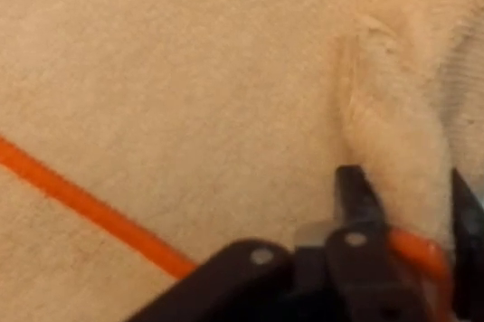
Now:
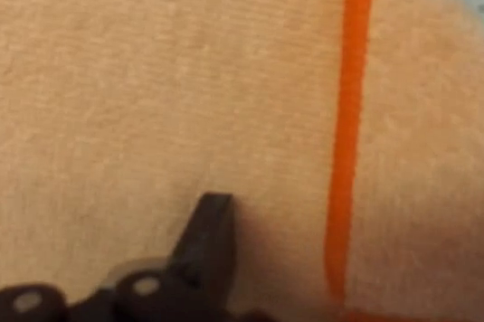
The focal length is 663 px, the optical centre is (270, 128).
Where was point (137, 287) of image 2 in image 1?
on the gripper
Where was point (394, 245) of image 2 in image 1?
hidden
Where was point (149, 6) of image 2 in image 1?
out of view
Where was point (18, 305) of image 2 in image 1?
on the gripper
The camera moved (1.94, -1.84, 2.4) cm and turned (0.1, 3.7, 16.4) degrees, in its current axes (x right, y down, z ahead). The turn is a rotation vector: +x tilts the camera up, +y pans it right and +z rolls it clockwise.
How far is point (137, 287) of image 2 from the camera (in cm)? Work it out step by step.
Match in image 1: it moves with the camera, so can't triangulate
Depth ≈ 11.4 cm
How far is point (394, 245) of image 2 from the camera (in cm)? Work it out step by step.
Match in image 1: hidden, so can't triangulate
Depth ≈ 16.2 cm
